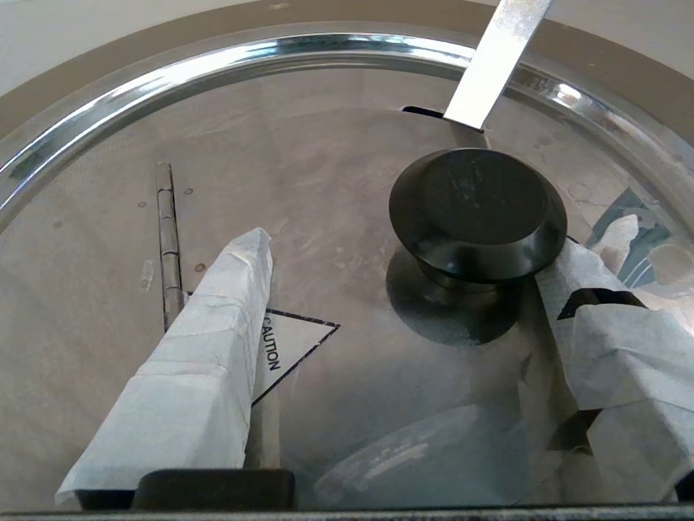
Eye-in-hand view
[INFO] camera-to-surface at column 543, row 284 distance: 4.4 in
[INFO] dist the round shiny steel lid at column 332, row 289 to the surface at column 111, row 237: 2.7 in
[INFO] the black knob at column 476, row 210 camera depth: 4.3 in
[INFO] the round shiny steel lid at column 332, row 289 camera distance: 5.0 in
[INFO] the surface at column 546, row 236 z distance from camera: 4.1 in
